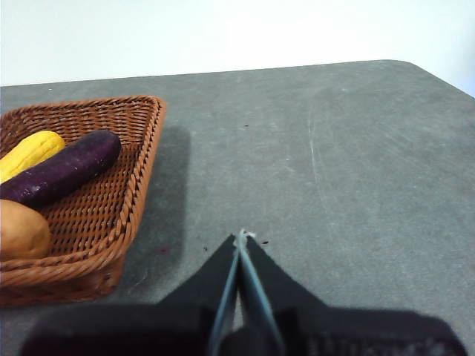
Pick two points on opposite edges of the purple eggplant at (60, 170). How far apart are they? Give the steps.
Physical size ~ 3.8 cm
Opposite edges: (52, 156), (73, 191)
Size in pixels = sqrt((73 - 52)**2 + (191 - 156)**2) = 41 px
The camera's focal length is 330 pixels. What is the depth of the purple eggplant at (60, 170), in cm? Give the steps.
Distance from the camera = focal length * physical size / size in pixels = 330 * 3.8 / 41 = 30.6 cm
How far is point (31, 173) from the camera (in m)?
0.30
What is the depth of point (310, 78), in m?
0.67
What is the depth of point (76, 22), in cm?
64.7
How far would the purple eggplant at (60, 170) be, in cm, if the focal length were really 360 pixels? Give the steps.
Distance from the camera = focal length * physical size / size in pixels = 360 * 3.8 / 41 = 33.4 cm
